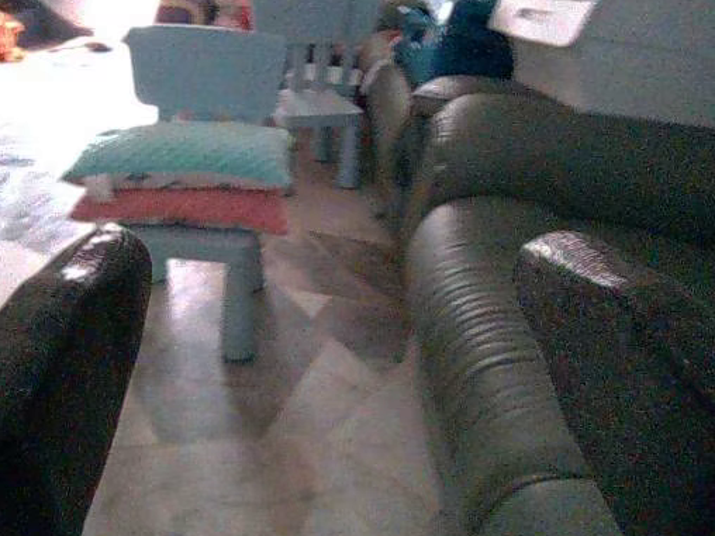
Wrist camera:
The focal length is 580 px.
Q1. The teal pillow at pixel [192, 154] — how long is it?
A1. 40.9 cm

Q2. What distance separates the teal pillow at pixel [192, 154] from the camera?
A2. 112.4 cm

